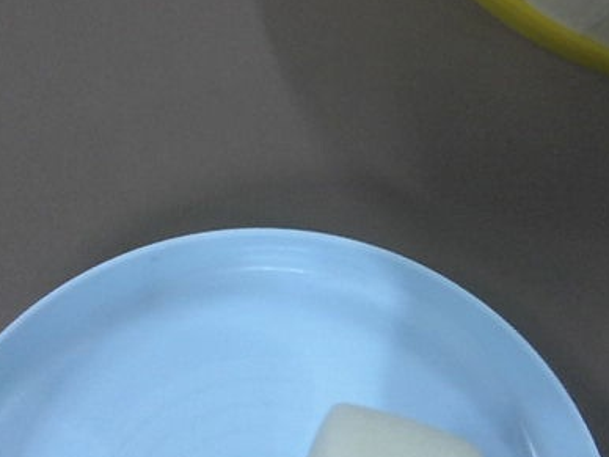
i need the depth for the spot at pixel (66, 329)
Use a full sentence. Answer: The spot at pixel (66, 329) has a depth from the camera of 7.5 in.
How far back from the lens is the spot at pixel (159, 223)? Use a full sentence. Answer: Along the camera's viewing axis, the spot at pixel (159, 223) is 8.1 in out.
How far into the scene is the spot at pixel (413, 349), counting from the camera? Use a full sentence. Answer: Seen from the camera, the spot at pixel (413, 349) lies at a depth of 7.7 in.
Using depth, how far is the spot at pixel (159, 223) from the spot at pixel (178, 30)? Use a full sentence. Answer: The segment joining the spot at pixel (159, 223) and the spot at pixel (178, 30) has a length of 2.1 in.
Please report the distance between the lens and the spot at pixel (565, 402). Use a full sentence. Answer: In this image, the depth of the spot at pixel (565, 402) is roughly 7.2 in.
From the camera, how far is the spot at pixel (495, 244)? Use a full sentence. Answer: The spot at pixel (495, 244) is at a depth of 8.0 in.
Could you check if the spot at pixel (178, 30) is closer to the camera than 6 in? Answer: no
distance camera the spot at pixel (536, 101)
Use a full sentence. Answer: Measured from the camera, the spot at pixel (536, 101) is 8.0 in away.
